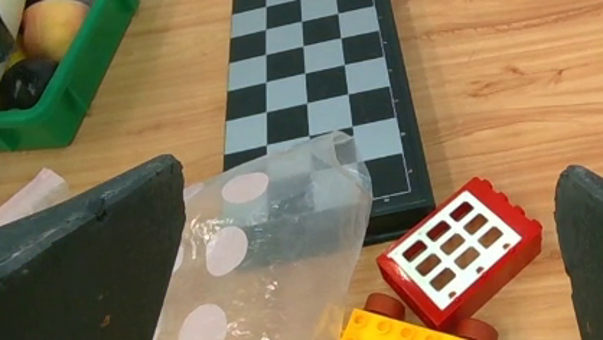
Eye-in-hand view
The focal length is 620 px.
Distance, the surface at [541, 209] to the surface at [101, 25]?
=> Approx. 47.5 cm
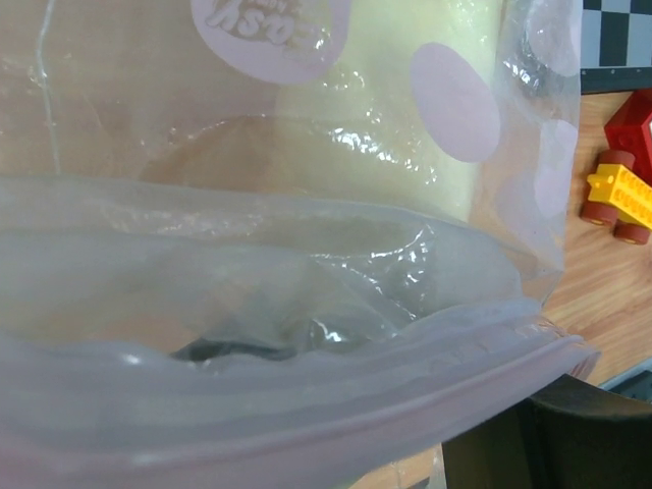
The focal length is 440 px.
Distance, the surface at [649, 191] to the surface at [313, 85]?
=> Approx. 31.8 cm
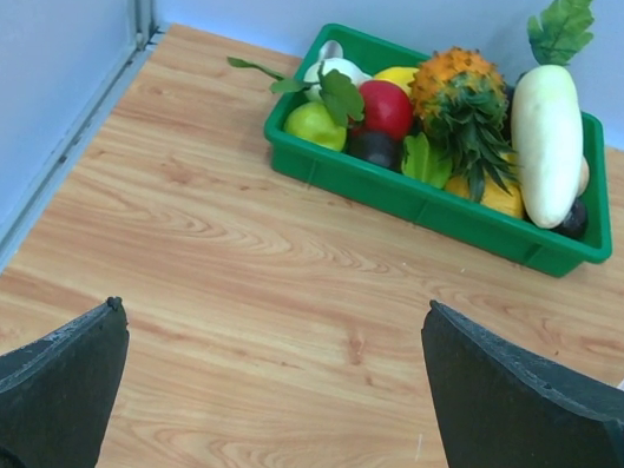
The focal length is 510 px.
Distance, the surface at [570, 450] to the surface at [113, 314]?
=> Approx. 10.7 cm
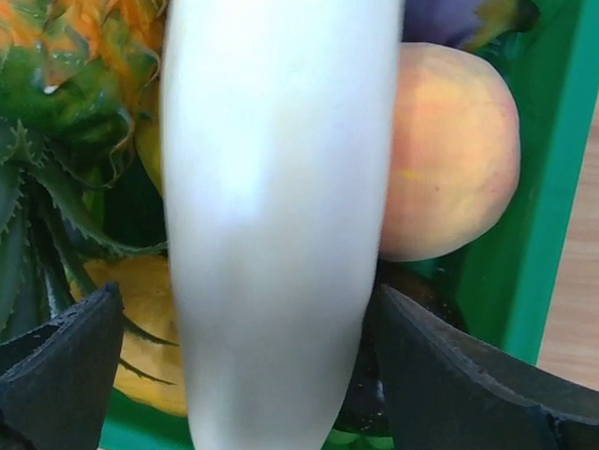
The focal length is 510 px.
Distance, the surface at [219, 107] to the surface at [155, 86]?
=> Approx. 6.3 cm
